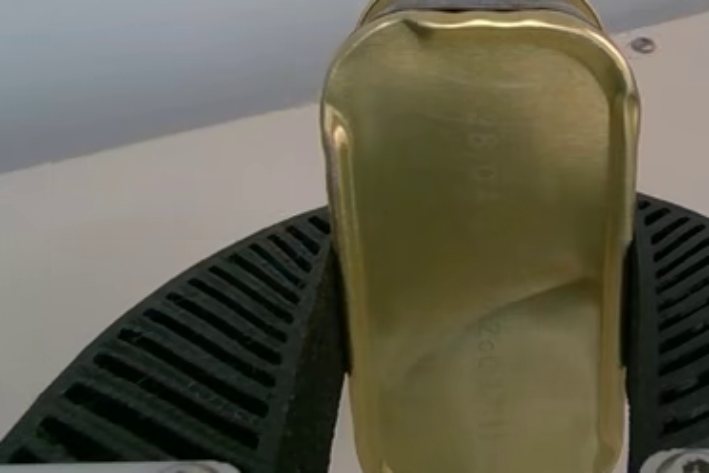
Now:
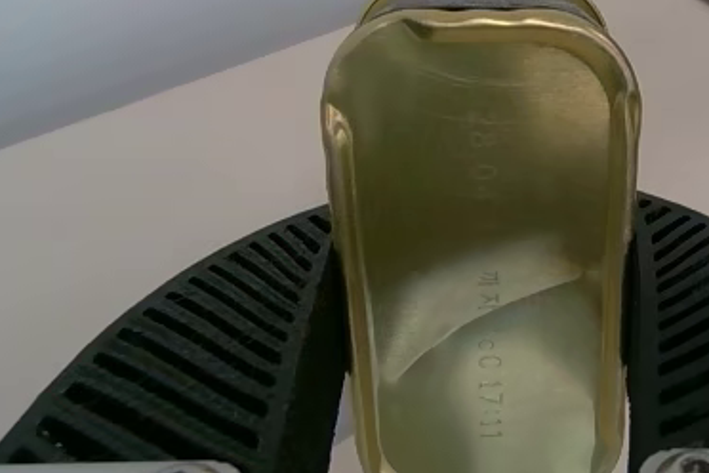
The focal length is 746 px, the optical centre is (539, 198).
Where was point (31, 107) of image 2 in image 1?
[185, 103]
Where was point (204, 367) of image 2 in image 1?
on the gripper
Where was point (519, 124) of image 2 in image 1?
moved
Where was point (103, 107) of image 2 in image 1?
[258, 112]
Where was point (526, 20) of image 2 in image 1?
moved
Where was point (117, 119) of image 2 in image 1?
[274, 129]
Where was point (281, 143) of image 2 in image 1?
hidden
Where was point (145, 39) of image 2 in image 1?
[314, 43]
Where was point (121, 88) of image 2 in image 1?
[279, 94]
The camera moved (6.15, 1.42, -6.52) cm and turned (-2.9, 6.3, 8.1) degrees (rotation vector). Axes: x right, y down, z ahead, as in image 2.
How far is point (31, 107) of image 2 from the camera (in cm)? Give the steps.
Match in image 1: (185, 103)
Lens distortion: too large to triangulate
Depth ~ 42.6 cm
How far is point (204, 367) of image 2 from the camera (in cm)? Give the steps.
Match in image 1: it moves with the camera, so can't triangulate
Depth ~ 9.0 cm
